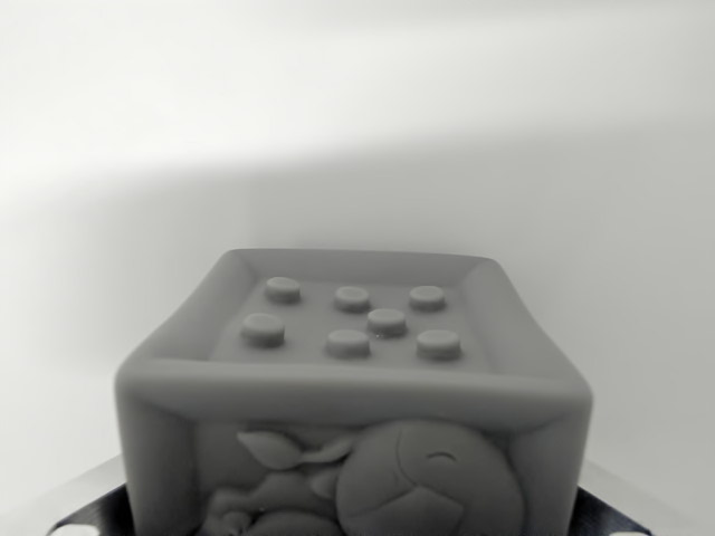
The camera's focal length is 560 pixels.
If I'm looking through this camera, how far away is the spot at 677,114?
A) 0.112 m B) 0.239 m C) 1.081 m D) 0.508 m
A)
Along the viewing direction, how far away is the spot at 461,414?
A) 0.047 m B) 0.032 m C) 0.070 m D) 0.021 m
C)
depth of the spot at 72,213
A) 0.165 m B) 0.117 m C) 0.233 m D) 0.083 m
B)
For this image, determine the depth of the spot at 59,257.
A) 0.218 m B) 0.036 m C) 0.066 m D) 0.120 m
D)
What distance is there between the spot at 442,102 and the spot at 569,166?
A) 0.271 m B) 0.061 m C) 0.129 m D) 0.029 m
D)
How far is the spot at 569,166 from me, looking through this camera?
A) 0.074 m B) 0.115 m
B)
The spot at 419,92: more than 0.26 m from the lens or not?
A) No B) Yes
A)
